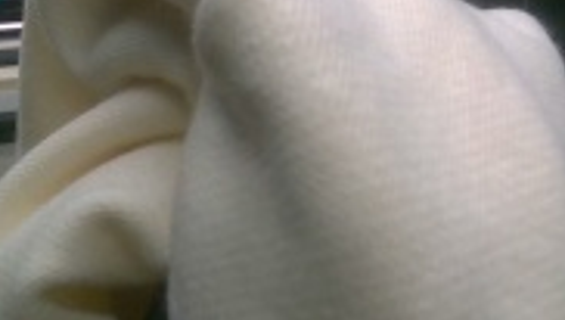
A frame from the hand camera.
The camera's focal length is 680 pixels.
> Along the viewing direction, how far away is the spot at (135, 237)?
It's roughly 8.2cm from the lens.
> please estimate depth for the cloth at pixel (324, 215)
6.4cm from the camera.
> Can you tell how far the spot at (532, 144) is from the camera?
The camera is 6.9cm from the spot at (532, 144).
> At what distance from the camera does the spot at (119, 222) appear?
Looks like 8.2cm.
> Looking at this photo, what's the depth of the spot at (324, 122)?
Depth: 6.5cm.
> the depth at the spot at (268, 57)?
The spot at (268, 57) sits about 6.8cm away.
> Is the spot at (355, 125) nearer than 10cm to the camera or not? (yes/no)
yes
